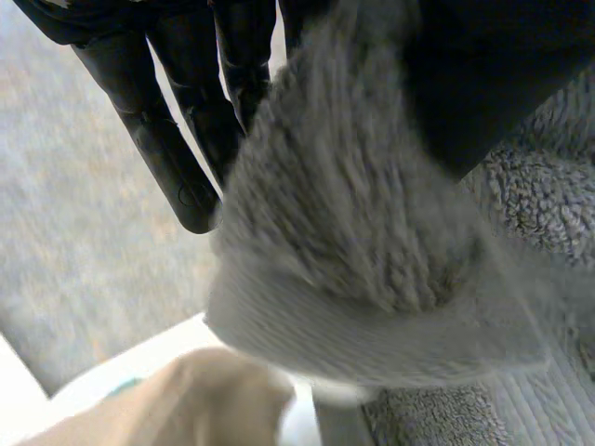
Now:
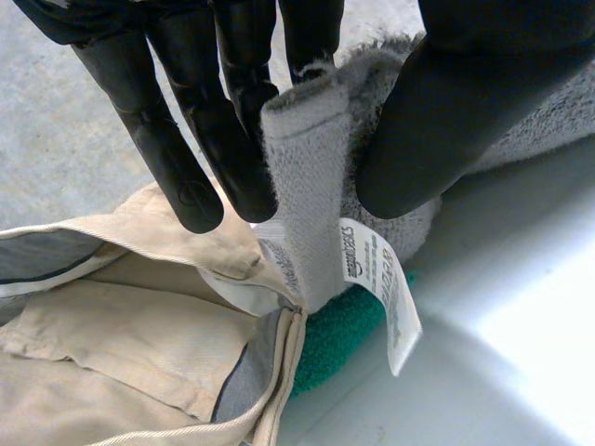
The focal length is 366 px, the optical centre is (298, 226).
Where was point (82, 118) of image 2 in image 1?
[118, 172]
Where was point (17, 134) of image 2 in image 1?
[45, 176]
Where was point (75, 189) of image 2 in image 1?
[90, 245]
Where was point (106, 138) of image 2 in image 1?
[138, 198]
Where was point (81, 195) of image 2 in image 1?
[94, 253]
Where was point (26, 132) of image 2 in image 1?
[55, 176]
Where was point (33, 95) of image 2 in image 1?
[74, 139]
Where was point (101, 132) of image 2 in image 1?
[135, 190]
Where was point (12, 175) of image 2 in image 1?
[27, 218]
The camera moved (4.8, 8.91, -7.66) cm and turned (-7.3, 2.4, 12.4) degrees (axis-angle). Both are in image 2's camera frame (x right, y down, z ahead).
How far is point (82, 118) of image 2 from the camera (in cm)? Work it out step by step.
Same point in image 1: (118, 172)
Lens distortion: small
With the camera's turn undone = (118, 172) rotated by (7.3, -2.4, -12.4) degrees = (82, 166)
Parallax in y = 166 − 118 = 48 px
Pixels from centre = 166 − 226 = -60 px
Depth = (focal length × move down − pixels from centre × move ahead) ÷ parallax = (366 × 8.91 − (-60) × (-7.66)) ÷ 48 = (3261.06 − 459.6) ÷ 48 = 2801.46 ÷ 48 = 58.4 cm
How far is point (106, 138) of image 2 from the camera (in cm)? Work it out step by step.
Same point in image 1: (138, 198)
Lens distortion: small
With the camera's turn undone = (138, 198) rotated by (7.3, -2.4, -12.4) degrees = (110, 188)
Parallax in y = 188 − 138 = 50 px
Pixels from centre = 188 − 226 = -38 px
Depth = (focal length × move down − pixels from centre × move ahead) ÷ parallax = (366 × 8.91 − (-38) × (-7.66)) ÷ 50 = (3261.06 − 291.08) ÷ 50 = 2969.98 ÷ 50 = 59.4 cm
